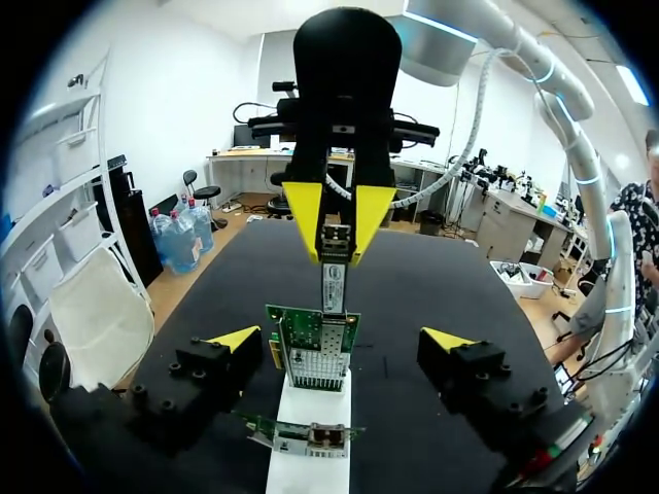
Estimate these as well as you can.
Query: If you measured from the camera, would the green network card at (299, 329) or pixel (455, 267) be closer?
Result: green network card at (299, 329)
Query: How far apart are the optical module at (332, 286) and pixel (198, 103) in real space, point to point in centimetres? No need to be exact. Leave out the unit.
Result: 278
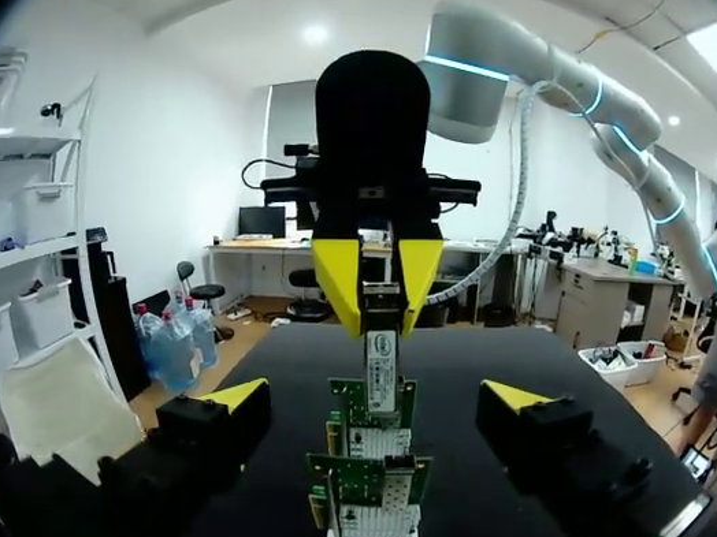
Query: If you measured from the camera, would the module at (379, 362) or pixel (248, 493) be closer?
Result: module at (379, 362)
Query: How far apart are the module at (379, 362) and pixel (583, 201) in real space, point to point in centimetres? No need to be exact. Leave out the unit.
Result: 350
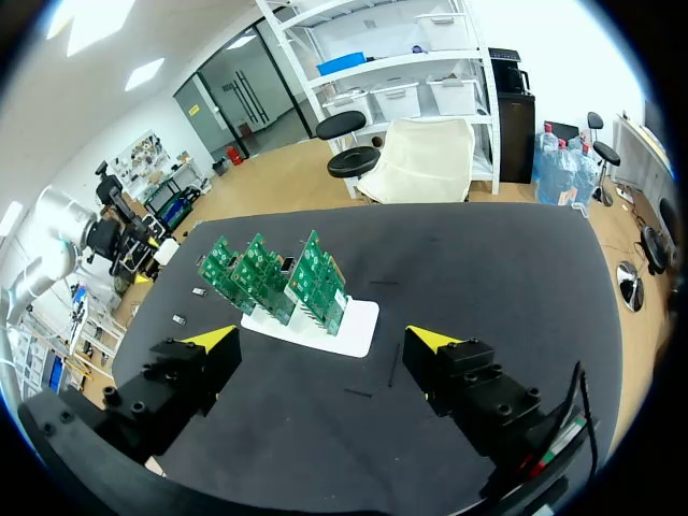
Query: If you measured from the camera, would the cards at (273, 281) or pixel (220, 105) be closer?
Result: cards at (273, 281)
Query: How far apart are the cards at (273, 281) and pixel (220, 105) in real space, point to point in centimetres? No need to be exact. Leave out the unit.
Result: 435
